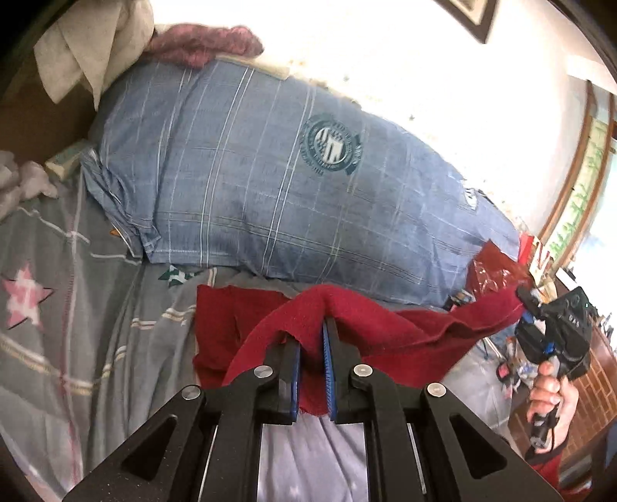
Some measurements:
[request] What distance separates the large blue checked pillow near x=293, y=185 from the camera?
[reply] 23.2 inches
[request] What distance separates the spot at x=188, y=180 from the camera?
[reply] 19.3 inches
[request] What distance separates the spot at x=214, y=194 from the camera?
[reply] 20.4 inches
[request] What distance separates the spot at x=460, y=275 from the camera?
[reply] 35.8 inches
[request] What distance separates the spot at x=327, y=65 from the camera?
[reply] 23.6 inches
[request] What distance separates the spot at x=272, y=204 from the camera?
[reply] 22.9 inches
